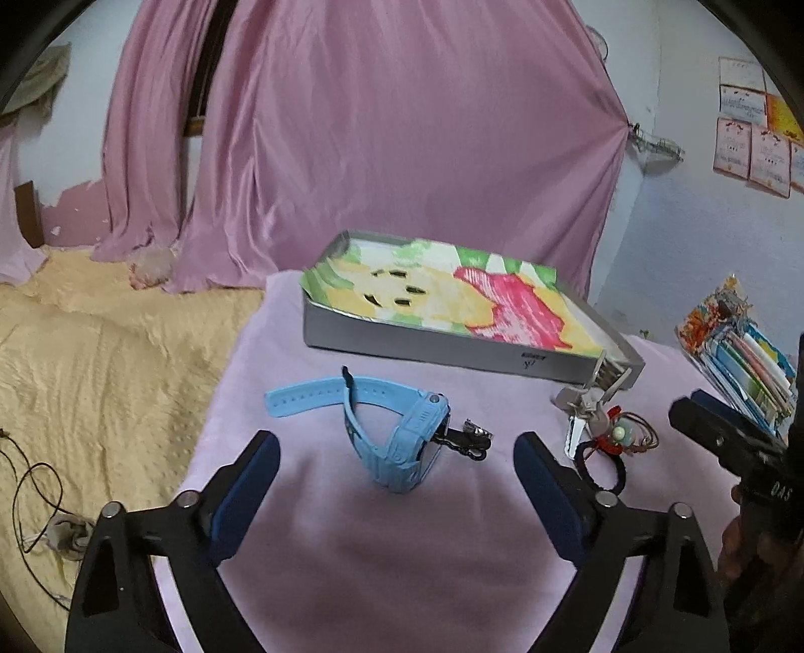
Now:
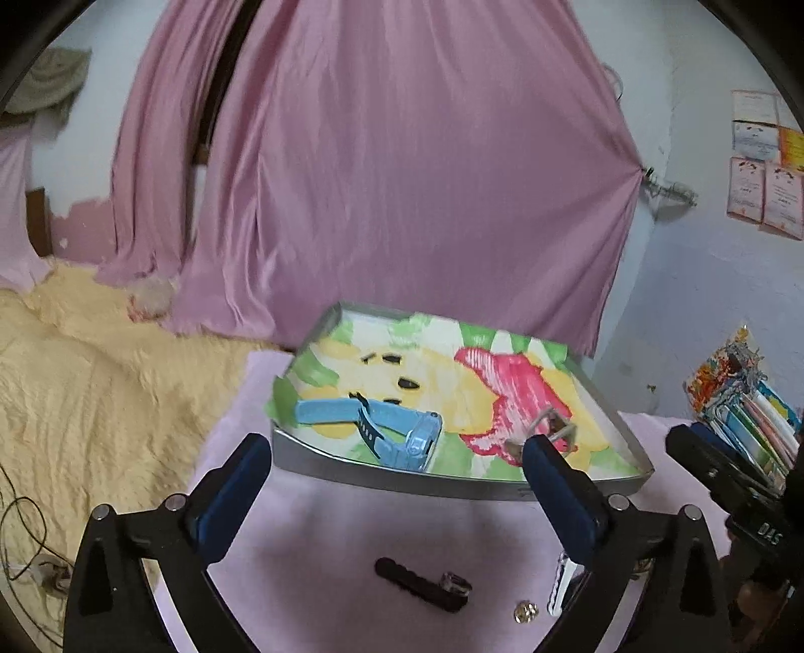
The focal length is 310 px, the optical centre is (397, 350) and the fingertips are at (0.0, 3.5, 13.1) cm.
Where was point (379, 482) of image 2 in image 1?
[404, 348]
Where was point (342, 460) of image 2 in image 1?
[371, 321]
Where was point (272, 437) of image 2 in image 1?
[306, 310]
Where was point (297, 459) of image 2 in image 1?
[330, 326]
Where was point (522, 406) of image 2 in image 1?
[518, 312]
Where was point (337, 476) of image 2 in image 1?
[365, 343]
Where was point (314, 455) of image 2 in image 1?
[346, 319]
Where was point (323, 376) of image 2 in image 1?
[340, 282]
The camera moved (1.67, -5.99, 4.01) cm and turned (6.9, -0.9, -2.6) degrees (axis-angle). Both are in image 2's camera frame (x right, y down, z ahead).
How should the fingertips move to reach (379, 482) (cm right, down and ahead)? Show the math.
Same point in image 1: (404, 348)
Lens distortion: too large to triangulate
Depth: about 19.0 cm
Right of the camera: about -1.2 cm
Down from the camera: about 8.7 cm
Offset = (right, down, depth) - fingertips = (-1.2, 8.7, 19.0) - (0.0, 3.5, 13.1) = (-1.2, 5.2, 5.9) cm
Between the fingers? no
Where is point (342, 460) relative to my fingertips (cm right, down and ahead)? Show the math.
Same point in image 1: (371, 321)
Lens distortion: small
Corrected for the turn = (371, 321) rotated by (-6.9, 0.9, 2.6) degrees = (376, 357)
Shift in y = 357 - 460 = -103 px
Pixels from centre = 357 - 350 = 7 px
Depth = (focal length * move down - pixels from centre * move ahead) / shift = (310 * (-5.99) - 7 * 4.01) / (-103) = (-1856.9 - 28.07) / (-103) = -1884.97 / (-103) = 18.3 cm
Right of the camera: about -3.4 cm
Down from the camera: about 6.9 cm
Offset = (right, down, depth) - fingertips = (-3.4, 6.9, 18.3) - (0.0, 3.5, 13.1) = (-3.4, 3.4, 5.2) cm
Between the fingers? no
